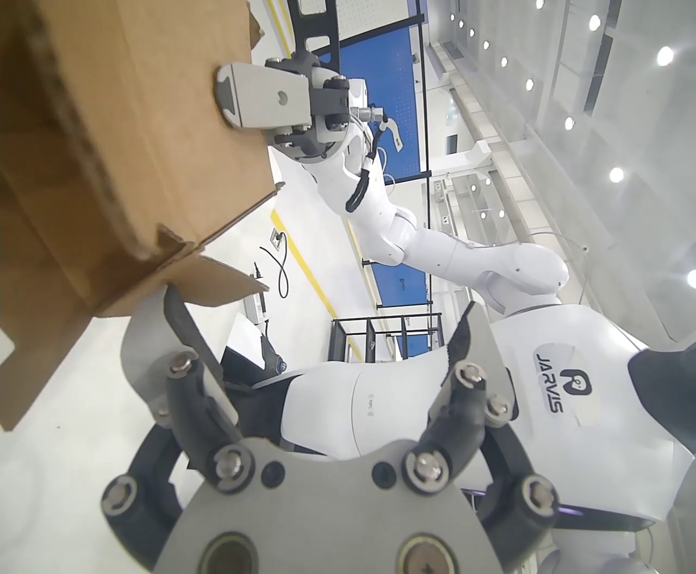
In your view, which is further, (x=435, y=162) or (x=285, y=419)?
(x=435, y=162)

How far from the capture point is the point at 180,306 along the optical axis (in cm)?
10.0

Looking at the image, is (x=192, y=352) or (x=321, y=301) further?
(x=321, y=301)

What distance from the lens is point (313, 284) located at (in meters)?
2.372

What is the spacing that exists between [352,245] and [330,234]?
936 millimetres

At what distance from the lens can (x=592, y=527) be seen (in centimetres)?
25.7

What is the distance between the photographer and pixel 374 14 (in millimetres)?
1978

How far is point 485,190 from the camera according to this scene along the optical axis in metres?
5.058

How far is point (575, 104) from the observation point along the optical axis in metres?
3.333

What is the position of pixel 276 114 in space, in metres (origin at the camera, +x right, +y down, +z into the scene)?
(-0.023, -0.073, 0.104)

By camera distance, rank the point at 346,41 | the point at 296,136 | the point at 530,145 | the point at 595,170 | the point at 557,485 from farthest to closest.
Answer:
the point at 530,145 > the point at 595,170 > the point at 346,41 > the point at 557,485 > the point at 296,136

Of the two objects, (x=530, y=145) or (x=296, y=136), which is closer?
(x=296, y=136)

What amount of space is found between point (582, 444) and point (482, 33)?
7.370 meters

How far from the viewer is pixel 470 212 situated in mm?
5136

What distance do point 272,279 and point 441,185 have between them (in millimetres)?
5044

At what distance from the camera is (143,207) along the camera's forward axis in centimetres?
6.1

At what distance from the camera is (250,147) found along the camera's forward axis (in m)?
0.109

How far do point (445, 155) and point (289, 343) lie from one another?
5328 mm

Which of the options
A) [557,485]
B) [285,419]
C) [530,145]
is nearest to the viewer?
[557,485]

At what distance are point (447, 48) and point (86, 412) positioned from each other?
803.9 centimetres

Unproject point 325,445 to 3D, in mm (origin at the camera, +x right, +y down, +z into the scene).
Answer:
(-12, 295, 493)

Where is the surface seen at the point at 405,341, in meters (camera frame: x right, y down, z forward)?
(0.905, 0.608, 3.209)

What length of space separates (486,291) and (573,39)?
5.151m
